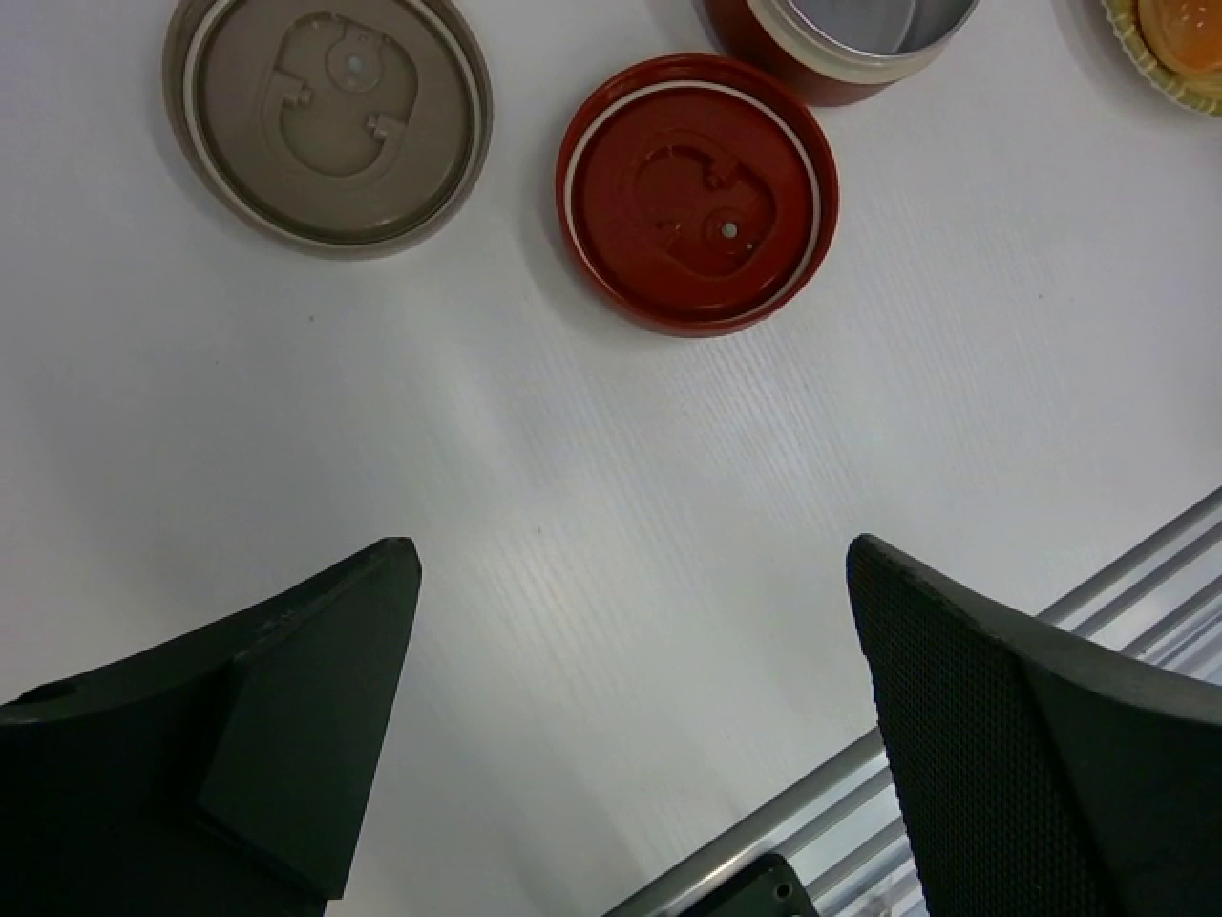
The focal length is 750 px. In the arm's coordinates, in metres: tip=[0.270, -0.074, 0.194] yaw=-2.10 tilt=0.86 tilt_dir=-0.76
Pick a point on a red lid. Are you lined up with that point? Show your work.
Red lid: pixel (697, 190)
Going straight down, the gripper lands at: (523, 489)
Offset right in the picture ≈ 0.073 m
Offset up in the picture ≈ 0.127 m
Picture right, in the arm's axes = (cos(yaw), sin(yaw)) = (cos(-2.10), sin(-2.10)) = (-0.505, -0.863)
Picture up, in the arm's axes = (-sin(yaw), cos(yaw)) = (0.863, -0.505)
Move = offset right × picture right + offset up × picture up = 0.073 × (-0.505, -0.863) + 0.127 × (0.863, -0.505) = (0.073, -0.127) m
Target = tip + move = (0.270, -0.074) + (0.073, -0.127) = (0.343, -0.201) m
Length of the move = √(0.073² + (-0.127)²) = 0.146 m
Lined up (within 0.02 m)? 0.146 ≥ 0.02, so no
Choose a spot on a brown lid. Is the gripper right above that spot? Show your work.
Brown lid: pixel (333, 115)
Going straight down, the gripper lands at: (523, 489)
Offset right in the picture ≈ -0.075 m
Offset up in the picture ≈ 0.147 m
Picture right, in the arm's axes = (cos(yaw), sin(yaw)) = (cos(-2.10), sin(-2.10)) = (-0.505, -0.863)
Picture up, in the arm's axes = (-sin(yaw), cos(yaw)) = (0.863, -0.505)
Move = offset right × picture right + offset up × picture up = -0.075 × (-0.505, -0.863) + 0.147 × (0.863, -0.505) = (0.165, -0.010) m
Target = tip + move = (0.270, -0.074) + (0.165, -0.010) = (0.435, -0.084) m
Length of the move = √(0.165² + (-0.010)²) = 0.165 m
Lined up (within 0.02 m)? 0.165 ≥ 0.02, so no
